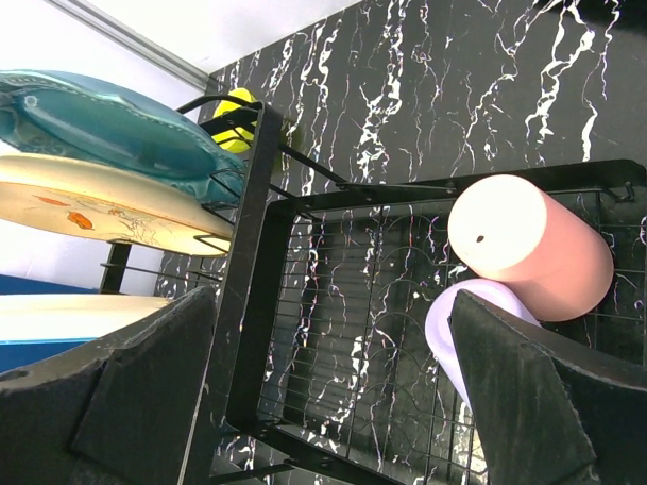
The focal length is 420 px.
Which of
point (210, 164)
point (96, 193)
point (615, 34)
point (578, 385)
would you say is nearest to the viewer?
point (578, 385)

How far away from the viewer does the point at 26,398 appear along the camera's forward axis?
2.41 inches

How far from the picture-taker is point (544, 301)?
0.904ft

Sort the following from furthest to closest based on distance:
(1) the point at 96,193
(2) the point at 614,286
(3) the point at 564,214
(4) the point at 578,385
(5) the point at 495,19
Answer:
(5) the point at 495,19
(2) the point at 614,286
(3) the point at 564,214
(1) the point at 96,193
(4) the point at 578,385

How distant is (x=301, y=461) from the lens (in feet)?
1.292

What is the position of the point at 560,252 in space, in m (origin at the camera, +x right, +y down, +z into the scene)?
(0.139, 0.006, 0.240)

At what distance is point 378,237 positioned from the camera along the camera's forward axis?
0.499m

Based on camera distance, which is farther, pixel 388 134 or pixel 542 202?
pixel 388 134

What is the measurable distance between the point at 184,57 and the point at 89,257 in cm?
45.5

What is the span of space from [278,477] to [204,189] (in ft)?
1.242

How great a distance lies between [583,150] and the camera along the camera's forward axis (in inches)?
14.46

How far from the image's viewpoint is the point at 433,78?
50.4 centimetres

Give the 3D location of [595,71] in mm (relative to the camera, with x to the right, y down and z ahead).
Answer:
(253, -159, 378)

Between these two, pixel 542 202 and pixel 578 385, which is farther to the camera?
pixel 542 202

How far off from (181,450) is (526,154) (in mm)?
399

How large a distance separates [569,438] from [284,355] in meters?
0.505

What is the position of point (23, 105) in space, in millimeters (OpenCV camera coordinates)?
(-195, -89, 272)

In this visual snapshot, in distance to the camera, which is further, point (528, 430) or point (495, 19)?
point (495, 19)

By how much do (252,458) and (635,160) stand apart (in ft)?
1.777

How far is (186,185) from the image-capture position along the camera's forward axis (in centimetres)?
32.8

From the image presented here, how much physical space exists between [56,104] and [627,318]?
42.9cm

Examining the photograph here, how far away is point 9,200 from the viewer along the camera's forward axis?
30.4 cm

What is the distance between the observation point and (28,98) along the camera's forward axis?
0.852ft
